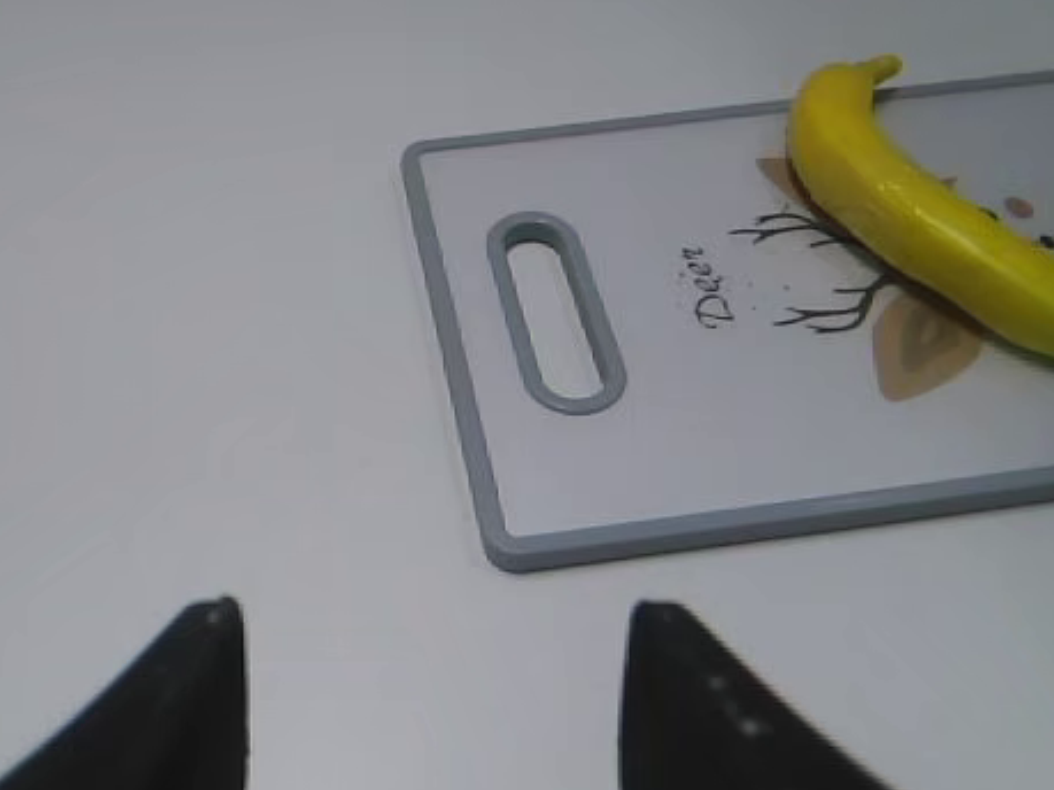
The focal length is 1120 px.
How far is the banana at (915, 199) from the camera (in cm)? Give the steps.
True size: about 15.7 cm
Endpoints: (811, 76), (1047, 354)
Size in the image = sqrt((1047 - 811)^2 + (354 - 76)^2) = 365 px
Depth = focal length * true size / size in the image = 1120 * 15.7 / 365 = 48.2 cm
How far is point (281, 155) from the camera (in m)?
0.53
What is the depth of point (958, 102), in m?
0.53
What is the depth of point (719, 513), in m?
0.39
